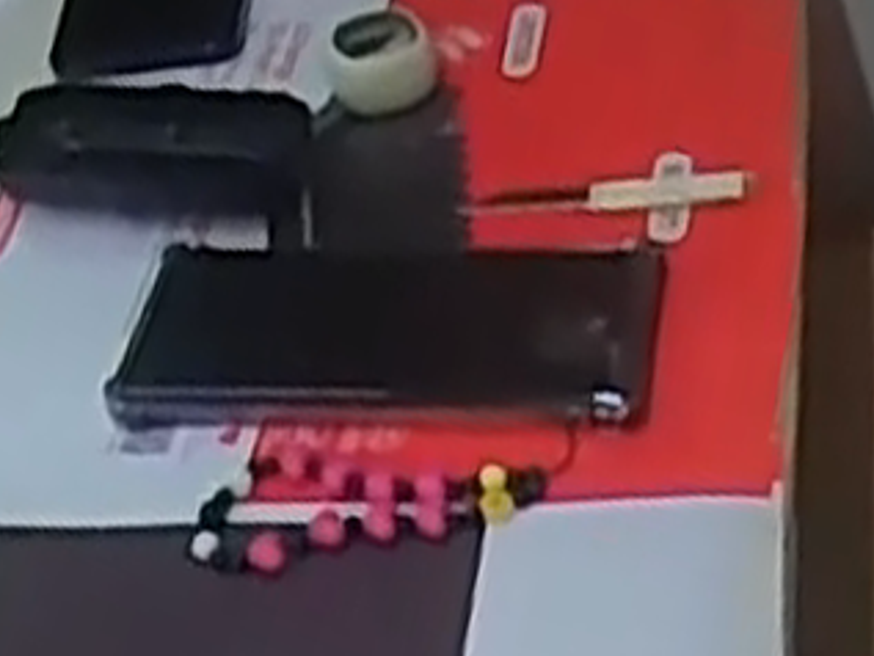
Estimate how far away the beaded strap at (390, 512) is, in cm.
61.0
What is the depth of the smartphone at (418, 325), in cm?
67.1
